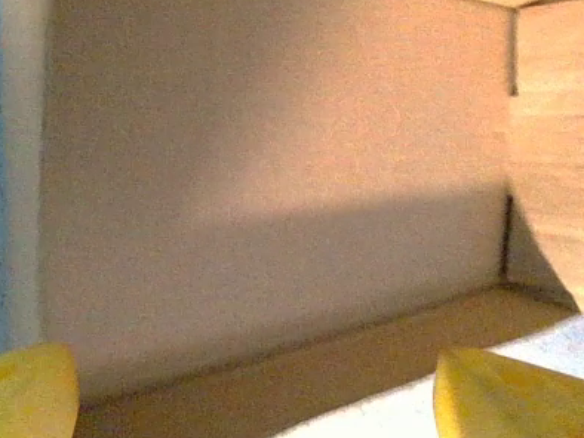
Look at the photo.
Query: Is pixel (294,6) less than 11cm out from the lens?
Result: No
